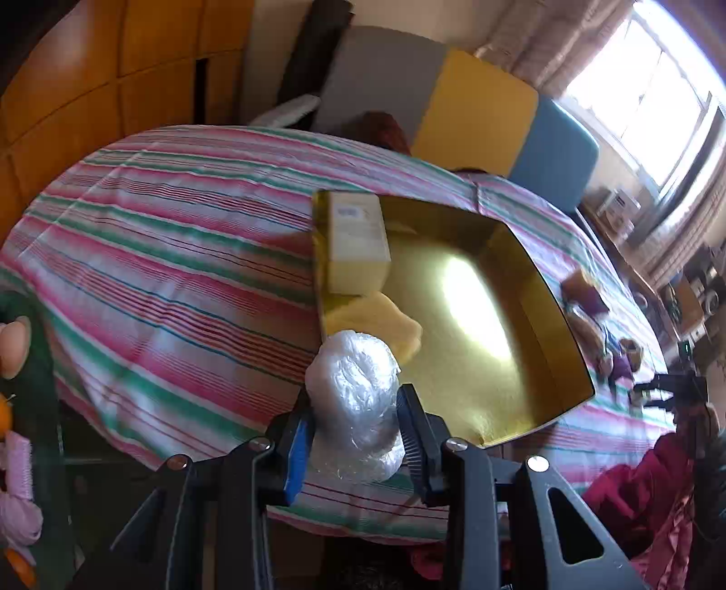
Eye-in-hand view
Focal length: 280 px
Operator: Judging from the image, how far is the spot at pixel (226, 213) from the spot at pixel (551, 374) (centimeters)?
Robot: approximately 44.1cm
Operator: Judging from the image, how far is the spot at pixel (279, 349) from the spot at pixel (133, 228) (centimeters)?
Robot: approximately 25.8cm
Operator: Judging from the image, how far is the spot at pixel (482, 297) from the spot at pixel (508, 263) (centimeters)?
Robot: approximately 8.1cm
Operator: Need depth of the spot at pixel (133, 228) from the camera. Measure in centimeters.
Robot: approximately 25.2cm
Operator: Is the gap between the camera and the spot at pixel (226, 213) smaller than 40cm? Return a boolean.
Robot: true
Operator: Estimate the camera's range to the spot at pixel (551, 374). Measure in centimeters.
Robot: approximately 27.2cm
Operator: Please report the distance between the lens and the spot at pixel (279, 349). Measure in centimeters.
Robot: approximately 22.1cm
